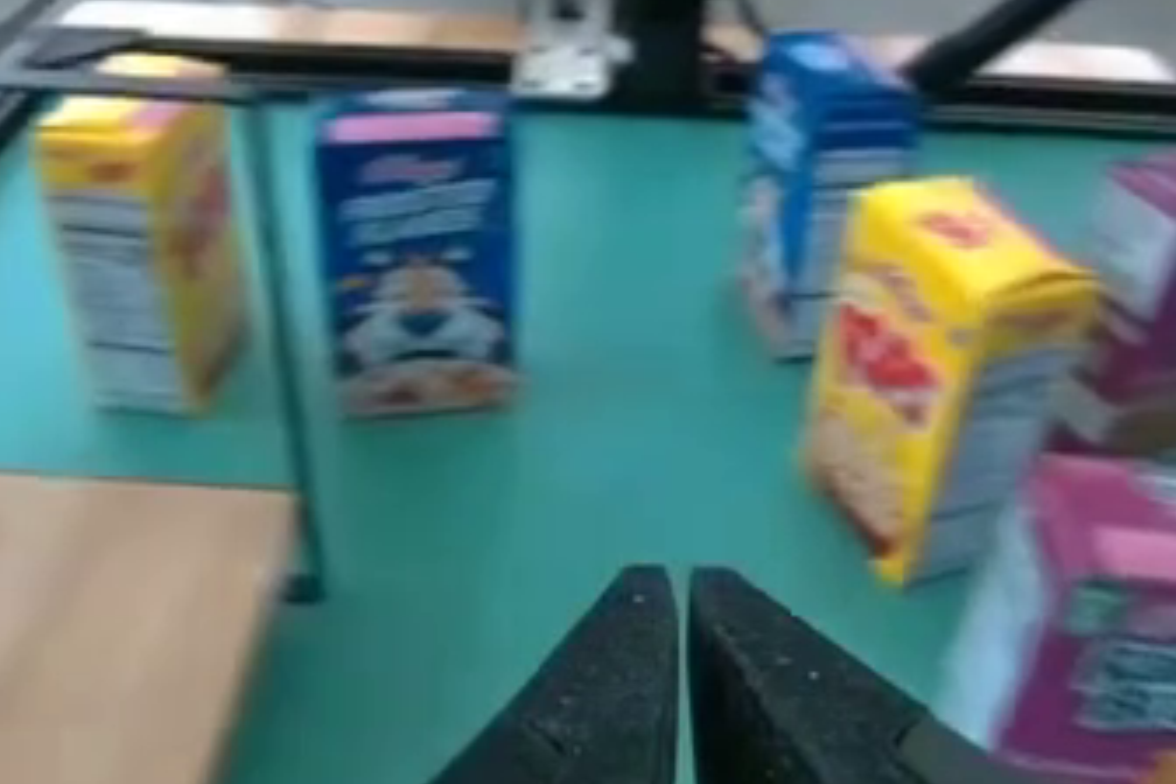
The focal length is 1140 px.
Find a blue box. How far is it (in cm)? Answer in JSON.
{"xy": [414, 145], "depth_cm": 38.7}
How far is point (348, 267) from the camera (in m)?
0.412
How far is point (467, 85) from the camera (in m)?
0.684
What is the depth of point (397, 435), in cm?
45.0
